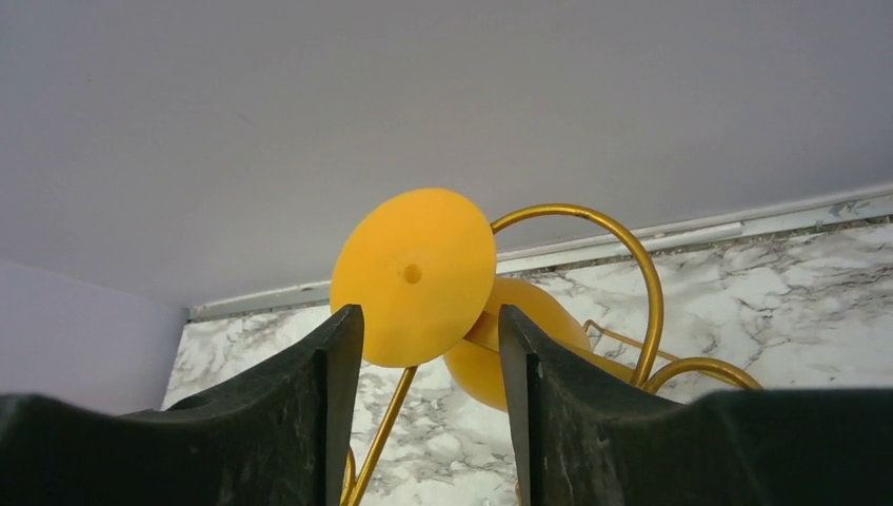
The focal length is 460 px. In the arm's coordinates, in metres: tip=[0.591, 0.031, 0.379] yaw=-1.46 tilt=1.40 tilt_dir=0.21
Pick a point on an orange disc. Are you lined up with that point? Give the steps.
Orange disc: at (414, 271)
Spot straight below the gripper: (462, 331)
Gap right in the image ≈ -0.020 m
Gap up in the image ≈ 0.027 m
Image right, in the arm's axes = (cos(yaw), sin(yaw)) = (cos(-1.46), sin(-1.46)) = (0.111, -0.994)
Image up, in the arm's axes = (-sin(yaw), cos(yaw)) = (0.994, 0.111)
Move = gap right × image right + gap up × image up = -0.020 × (0.111, -0.994) + 0.027 × (0.994, 0.111) = (0.025, 0.023) m
New position = tip + move = (0.591, 0.031) + (0.025, 0.023) = (0.616, 0.054) m
Length of the move = √(0.025² + 0.023²) = 0.034 m
Lined up (within 0.02 m)? 0.034 ≥ 0.02, so no
